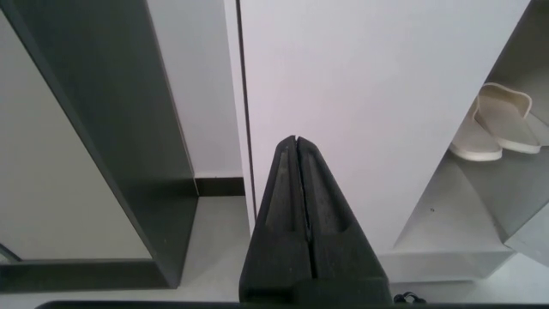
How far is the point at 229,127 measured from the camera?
701 millimetres

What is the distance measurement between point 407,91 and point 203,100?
1.512 ft

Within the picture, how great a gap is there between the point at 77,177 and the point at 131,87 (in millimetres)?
157

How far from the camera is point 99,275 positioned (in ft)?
2.023

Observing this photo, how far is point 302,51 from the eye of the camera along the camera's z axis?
271mm

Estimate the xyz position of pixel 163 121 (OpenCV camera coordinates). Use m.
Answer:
(-0.221, -0.074, 0.582)

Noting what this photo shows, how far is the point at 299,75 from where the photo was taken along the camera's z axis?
28.8 centimetres

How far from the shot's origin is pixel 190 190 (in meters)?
0.771

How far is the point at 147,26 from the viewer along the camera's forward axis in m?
0.515

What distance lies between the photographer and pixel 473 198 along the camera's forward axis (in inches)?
25.20

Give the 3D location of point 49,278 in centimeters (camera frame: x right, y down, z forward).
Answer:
(-48.5, 26.3, 62.5)

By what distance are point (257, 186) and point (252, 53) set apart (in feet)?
0.628

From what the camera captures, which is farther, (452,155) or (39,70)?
(452,155)

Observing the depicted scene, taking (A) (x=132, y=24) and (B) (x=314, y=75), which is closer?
(B) (x=314, y=75)

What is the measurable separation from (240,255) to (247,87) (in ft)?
1.773

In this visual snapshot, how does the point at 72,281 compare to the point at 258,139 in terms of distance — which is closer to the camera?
the point at 258,139

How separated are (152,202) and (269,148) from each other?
0.295 m

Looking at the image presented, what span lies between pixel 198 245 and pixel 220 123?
0.327 m

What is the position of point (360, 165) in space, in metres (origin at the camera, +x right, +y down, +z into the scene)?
(0.119, 0.010, 0.382)

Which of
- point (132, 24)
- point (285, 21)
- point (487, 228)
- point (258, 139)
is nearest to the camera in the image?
point (285, 21)

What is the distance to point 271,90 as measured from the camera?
11.78 inches

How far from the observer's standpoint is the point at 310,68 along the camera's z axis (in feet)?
0.931

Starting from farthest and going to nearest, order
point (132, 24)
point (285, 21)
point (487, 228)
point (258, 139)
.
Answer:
point (487, 228), point (132, 24), point (258, 139), point (285, 21)
